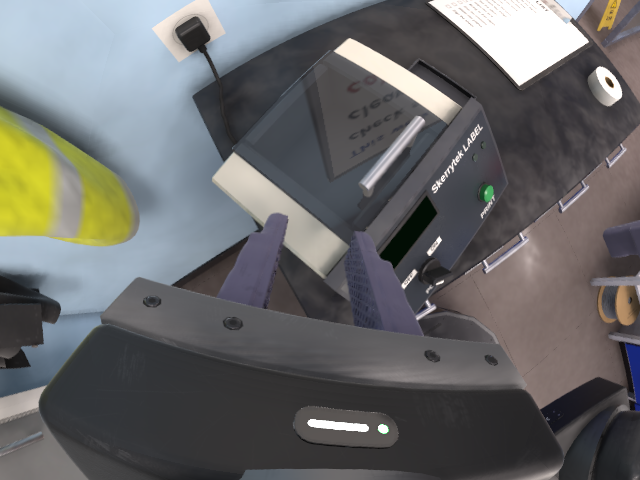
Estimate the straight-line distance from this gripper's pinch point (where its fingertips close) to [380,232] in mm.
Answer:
71

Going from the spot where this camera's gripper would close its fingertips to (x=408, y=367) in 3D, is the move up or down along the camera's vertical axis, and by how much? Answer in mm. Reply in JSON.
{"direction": "down", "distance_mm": 30}

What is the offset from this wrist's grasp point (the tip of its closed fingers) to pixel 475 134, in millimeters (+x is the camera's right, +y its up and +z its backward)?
(149, 100, -64)

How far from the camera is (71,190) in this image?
10.32 inches

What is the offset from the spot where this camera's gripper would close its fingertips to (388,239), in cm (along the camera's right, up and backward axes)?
(5.7, 0.1, -5.4)

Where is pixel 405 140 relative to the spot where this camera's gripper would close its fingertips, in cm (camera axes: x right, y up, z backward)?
(6.7, 7.6, -3.0)

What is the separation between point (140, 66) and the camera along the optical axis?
0.312m

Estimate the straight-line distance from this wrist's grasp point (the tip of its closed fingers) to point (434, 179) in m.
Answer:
0.126

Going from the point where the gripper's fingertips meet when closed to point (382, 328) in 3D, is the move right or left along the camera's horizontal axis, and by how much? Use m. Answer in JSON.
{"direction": "right", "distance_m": 0.023}

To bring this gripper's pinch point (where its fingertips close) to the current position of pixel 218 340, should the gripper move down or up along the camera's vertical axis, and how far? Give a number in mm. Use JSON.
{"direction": "down", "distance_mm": 21}

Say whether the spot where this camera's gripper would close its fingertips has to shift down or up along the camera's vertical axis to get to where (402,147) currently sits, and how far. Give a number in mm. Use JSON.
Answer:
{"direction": "up", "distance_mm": 70}

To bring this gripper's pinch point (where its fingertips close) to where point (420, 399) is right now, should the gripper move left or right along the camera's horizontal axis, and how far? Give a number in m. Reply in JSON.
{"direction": "right", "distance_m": 0.023}

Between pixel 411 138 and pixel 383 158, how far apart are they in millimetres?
29

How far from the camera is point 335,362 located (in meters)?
0.063

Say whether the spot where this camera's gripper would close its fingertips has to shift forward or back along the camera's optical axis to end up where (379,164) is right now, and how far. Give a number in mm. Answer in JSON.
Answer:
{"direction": "forward", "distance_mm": 30}

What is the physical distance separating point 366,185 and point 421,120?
7.1 centimetres

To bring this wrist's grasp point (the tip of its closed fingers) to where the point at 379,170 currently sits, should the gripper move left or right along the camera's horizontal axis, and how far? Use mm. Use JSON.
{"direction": "right", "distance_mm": 45}

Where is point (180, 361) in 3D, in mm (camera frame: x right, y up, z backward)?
(-27, -23, -50)

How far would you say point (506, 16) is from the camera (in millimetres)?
367
